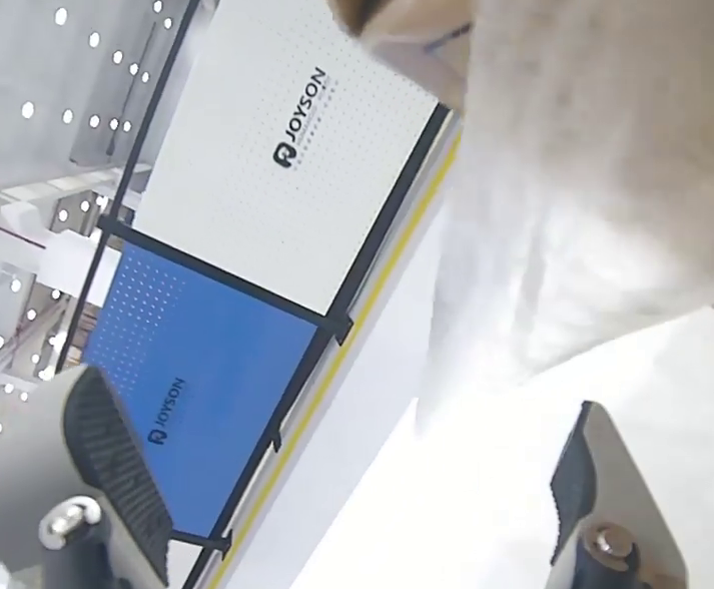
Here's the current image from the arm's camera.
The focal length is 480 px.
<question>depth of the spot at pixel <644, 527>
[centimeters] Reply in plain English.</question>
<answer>Looking through the camera, the spot at pixel <644, 527> is about 8.5 cm away.</answer>
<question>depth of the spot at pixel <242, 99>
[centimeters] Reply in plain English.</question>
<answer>Looking through the camera, the spot at pixel <242, 99> is about 201.3 cm away.</answer>
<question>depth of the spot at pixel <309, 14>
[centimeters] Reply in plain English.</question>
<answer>Looking through the camera, the spot at pixel <309, 14> is about 198.1 cm away.</answer>
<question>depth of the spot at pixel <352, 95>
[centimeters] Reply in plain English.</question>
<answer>Looking through the camera, the spot at pixel <352, 95> is about 211.1 cm away.</answer>
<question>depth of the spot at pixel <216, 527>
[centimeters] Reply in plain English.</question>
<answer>Looking through the camera, the spot at pixel <216, 527> is about 252.5 cm away.</answer>
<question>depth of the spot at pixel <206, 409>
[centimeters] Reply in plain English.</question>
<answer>Looking through the camera, the spot at pixel <206, 409> is about 232.3 cm away.</answer>
